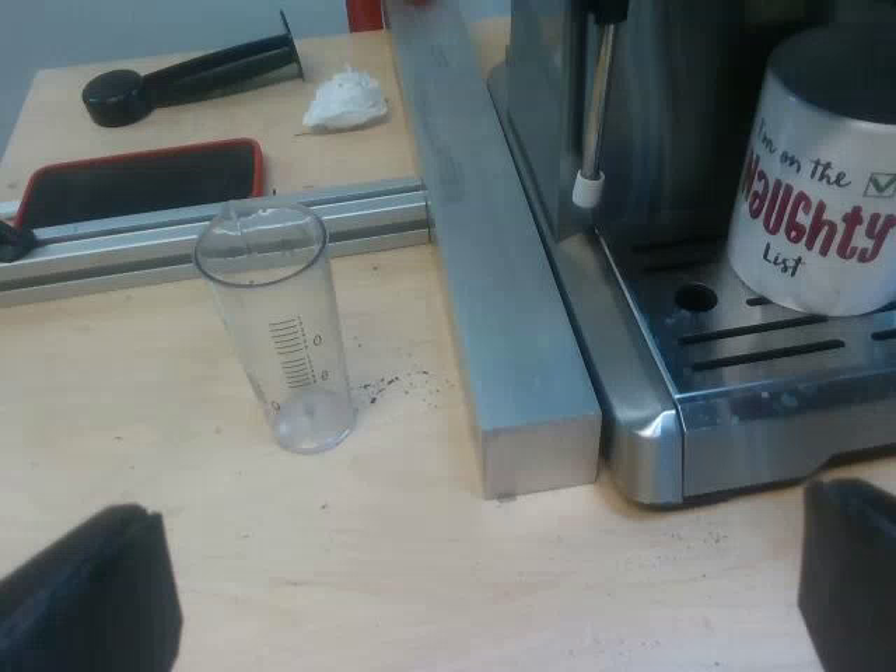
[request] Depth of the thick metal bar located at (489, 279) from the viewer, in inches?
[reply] 16.0 inches.
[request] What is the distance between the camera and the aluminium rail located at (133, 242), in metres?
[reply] 0.470 metres.
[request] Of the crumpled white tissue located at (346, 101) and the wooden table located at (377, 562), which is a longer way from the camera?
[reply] The crumpled white tissue.
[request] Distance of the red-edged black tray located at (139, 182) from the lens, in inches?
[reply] 20.8 inches.
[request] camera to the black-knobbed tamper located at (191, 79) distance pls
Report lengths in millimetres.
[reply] 606 millimetres.
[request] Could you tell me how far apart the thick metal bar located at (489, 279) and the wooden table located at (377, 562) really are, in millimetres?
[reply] 142 millimetres.
